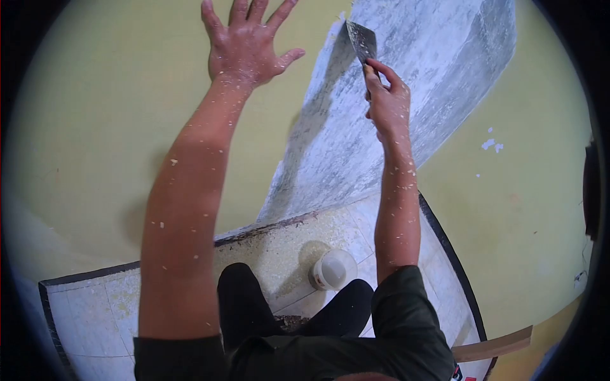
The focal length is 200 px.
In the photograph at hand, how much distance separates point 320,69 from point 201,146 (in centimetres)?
27.7

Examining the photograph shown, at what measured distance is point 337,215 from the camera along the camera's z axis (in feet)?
4.06

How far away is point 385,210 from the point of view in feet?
0.97

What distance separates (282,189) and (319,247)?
21.06 inches

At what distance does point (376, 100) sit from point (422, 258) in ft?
4.90

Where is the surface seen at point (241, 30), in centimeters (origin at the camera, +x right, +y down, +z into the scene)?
(-7.8, -21.0, 18.1)

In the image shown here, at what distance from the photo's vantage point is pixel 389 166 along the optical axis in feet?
0.89

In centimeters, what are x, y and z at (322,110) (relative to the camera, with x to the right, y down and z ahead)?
(4.9, -19.0, 42.9)

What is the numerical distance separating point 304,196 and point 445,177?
1372 millimetres

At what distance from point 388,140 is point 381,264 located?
0.723 ft

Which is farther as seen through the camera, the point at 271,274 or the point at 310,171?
the point at 271,274

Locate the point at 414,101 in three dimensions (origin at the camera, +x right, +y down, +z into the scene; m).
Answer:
(0.406, -0.321, 0.560)

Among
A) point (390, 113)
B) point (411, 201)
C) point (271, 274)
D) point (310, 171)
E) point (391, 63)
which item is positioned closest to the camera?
point (390, 113)

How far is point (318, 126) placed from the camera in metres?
0.48

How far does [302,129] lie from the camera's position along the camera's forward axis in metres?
0.46

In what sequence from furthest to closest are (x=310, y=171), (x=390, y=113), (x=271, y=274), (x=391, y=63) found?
(x=271, y=274)
(x=310, y=171)
(x=391, y=63)
(x=390, y=113)

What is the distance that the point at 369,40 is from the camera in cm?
26.2

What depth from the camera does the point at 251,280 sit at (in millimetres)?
650

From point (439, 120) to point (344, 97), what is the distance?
2.580 ft

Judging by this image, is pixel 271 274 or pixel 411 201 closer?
pixel 411 201

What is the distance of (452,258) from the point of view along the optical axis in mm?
1346

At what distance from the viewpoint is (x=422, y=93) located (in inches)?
21.15
